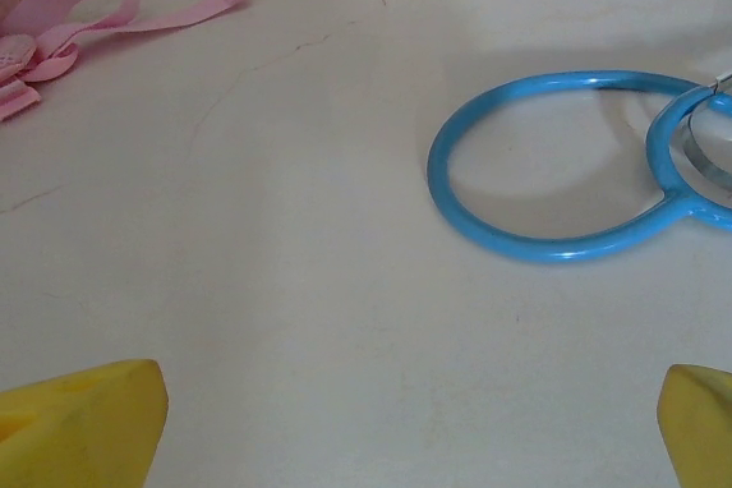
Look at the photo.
Is the pink fabric at x=38, y=41 at a distance of less than 69 cm from the tips of the gripper fingers? Write 1 for yes and 0 for no. Answer: 1
